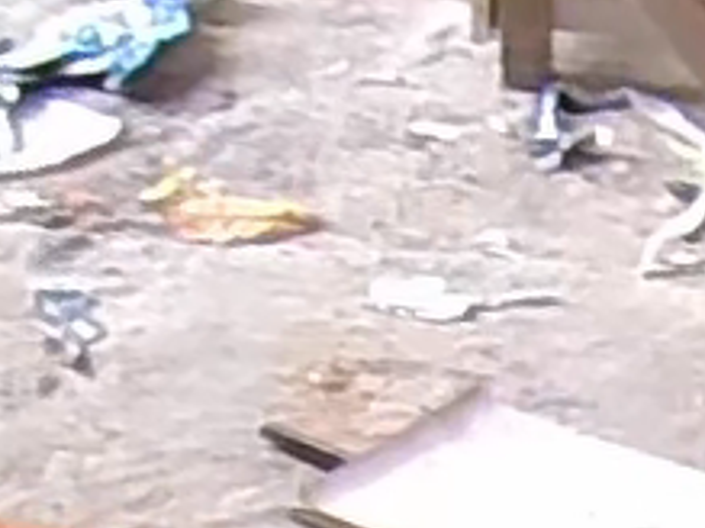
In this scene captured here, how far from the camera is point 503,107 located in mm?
1573

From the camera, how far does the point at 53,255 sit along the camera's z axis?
133.4cm

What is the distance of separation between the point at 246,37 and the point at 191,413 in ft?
2.131

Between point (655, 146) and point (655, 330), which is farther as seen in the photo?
point (655, 146)

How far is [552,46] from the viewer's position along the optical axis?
1.621m

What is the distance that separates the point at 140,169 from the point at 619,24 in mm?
441

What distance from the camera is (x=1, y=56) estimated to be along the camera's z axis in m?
1.670

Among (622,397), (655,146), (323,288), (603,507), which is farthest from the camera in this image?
(655,146)

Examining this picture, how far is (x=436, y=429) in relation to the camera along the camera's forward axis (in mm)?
1087

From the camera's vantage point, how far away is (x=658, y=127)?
1.536 m

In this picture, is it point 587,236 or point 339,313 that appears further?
point 587,236

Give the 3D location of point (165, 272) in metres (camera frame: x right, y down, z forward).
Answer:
(-0.129, 0.006, 1.296)

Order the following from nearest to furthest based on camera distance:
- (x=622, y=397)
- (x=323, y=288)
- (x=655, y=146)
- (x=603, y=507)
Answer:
(x=603, y=507) < (x=622, y=397) < (x=323, y=288) < (x=655, y=146)

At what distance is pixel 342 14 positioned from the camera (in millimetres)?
1778

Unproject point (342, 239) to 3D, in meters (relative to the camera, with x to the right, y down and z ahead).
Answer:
(-0.007, -0.018, 1.360)

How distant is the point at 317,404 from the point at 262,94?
0.524 metres

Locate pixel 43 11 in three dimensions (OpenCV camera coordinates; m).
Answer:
(-0.285, -0.234, 1.761)

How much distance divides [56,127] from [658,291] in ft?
1.854

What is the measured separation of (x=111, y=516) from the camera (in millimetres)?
1058

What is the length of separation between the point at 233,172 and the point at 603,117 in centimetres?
31.6

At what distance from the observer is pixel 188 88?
160.9 cm

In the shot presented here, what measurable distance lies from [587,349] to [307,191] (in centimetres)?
35.8

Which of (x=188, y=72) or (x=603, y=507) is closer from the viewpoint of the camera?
(x=603, y=507)
